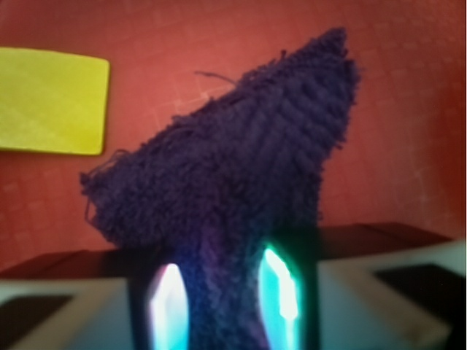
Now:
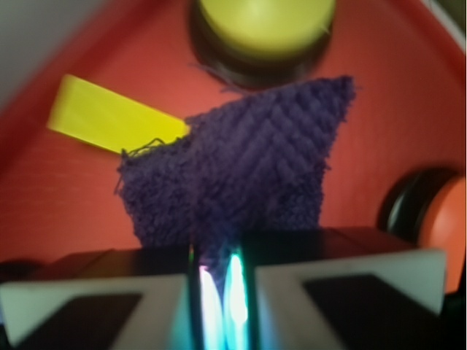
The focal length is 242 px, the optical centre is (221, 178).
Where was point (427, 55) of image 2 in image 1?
out of view
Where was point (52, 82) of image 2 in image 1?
out of view
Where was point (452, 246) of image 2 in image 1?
out of view
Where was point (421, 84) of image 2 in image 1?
out of view
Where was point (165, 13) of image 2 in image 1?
out of view
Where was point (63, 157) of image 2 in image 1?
out of view
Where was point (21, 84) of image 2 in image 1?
out of view
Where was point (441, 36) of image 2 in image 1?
out of view
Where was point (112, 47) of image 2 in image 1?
out of view
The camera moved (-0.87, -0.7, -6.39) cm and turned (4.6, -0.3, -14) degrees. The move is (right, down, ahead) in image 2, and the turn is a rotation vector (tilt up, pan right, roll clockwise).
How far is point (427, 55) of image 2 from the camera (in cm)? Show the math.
In image 1: out of view, so can't triangulate
Depth by eye ≈ 15.6 cm
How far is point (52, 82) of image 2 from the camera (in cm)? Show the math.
In image 1: out of view, so can't triangulate
Depth by eye ≈ 13.6 cm
